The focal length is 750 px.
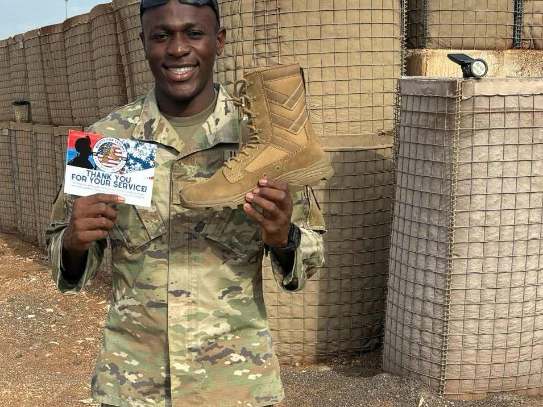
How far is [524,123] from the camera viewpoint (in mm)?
3724

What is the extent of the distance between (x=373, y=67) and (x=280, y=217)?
3022 mm

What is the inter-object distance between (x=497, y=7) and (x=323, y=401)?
2.62 m

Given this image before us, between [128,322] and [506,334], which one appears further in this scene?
[506,334]

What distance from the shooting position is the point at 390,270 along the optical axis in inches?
166

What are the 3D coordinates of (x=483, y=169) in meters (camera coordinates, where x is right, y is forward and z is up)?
(1.02, 3.73, 0.16)

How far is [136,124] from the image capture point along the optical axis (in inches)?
78.1

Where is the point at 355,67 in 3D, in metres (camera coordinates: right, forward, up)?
(0.49, 4.52, 0.81)

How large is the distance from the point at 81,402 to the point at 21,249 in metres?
4.56

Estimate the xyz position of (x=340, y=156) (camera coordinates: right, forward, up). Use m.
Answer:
(0.41, 4.54, 0.28)

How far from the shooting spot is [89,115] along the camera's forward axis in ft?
22.4

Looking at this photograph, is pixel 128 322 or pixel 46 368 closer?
pixel 128 322

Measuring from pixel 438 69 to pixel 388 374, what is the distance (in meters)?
1.87

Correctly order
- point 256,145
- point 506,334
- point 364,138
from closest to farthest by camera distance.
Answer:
1. point 256,145
2. point 506,334
3. point 364,138

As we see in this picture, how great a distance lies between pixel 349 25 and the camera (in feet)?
14.7

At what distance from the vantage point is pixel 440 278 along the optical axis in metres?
3.84

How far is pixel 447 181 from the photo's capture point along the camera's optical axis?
3782 millimetres

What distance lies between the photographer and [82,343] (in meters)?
5.28

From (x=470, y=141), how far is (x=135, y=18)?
2.80 meters

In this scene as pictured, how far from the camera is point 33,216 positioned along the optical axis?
27.6ft

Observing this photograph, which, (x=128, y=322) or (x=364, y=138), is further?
(x=364, y=138)

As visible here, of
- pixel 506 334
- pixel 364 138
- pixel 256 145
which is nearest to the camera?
pixel 256 145

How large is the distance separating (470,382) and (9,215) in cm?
690
